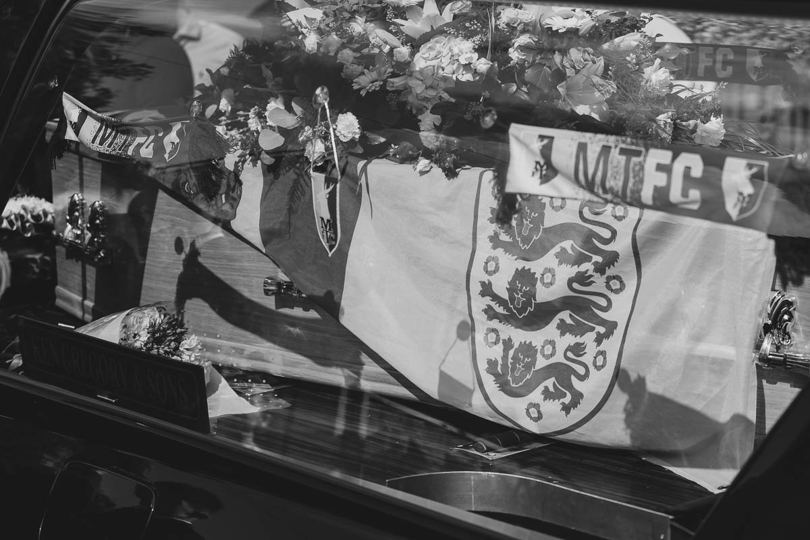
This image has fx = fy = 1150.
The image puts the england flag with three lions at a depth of 2.65 metres.
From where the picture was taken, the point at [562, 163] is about 2.10 metres away.
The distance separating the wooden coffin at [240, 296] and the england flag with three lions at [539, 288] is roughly 0.69 metres.
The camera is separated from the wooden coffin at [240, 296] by 2.69 metres.
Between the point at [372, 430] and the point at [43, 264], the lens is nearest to the point at [372, 430].
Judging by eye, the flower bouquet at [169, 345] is 2.68 metres from the camera.
